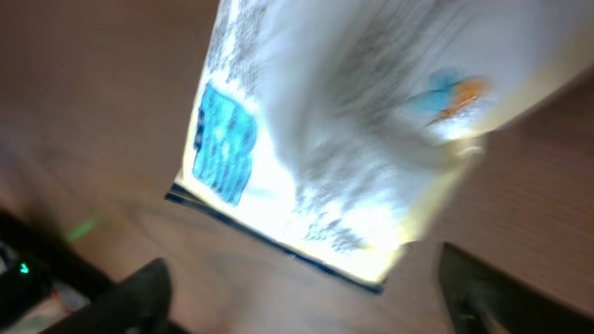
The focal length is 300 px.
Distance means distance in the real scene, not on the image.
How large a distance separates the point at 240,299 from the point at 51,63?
24.3 cm

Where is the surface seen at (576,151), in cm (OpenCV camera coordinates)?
(11.1, -0.6, 11.8)

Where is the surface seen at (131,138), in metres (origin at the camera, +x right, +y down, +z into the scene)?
(-0.123, -0.020, 0.227)

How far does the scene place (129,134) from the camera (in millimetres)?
225

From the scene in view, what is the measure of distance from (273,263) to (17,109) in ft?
0.897

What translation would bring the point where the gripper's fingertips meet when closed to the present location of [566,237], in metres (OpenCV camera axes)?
(0.123, -0.002, 0.040)

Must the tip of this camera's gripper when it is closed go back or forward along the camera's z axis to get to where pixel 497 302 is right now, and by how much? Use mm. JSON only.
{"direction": "back", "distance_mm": 31}

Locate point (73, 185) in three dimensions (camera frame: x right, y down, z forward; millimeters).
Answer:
(-221, 19, 299)

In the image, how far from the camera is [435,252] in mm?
166

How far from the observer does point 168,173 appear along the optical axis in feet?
0.747

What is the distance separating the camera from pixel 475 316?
0.068 metres

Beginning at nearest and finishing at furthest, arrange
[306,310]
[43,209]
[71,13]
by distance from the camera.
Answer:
[71,13] < [306,310] < [43,209]

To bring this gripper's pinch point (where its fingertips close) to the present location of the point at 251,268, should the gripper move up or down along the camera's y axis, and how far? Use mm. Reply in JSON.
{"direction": "down", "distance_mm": 48}

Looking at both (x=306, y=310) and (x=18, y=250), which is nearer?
(x=306, y=310)

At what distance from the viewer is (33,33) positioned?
8.47 inches

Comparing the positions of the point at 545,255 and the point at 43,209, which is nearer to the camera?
the point at 545,255

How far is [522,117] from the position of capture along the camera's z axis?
119 millimetres

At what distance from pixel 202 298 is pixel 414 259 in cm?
22.0

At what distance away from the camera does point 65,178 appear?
300 millimetres

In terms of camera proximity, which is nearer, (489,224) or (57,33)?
(489,224)

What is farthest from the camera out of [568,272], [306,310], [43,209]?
[43,209]

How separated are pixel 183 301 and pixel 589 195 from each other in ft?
1.114

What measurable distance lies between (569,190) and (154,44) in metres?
0.220

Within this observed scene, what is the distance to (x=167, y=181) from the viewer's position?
233 mm

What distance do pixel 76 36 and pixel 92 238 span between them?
0.781 feet

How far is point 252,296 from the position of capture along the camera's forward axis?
0.261 metres

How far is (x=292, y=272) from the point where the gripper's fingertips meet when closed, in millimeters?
137
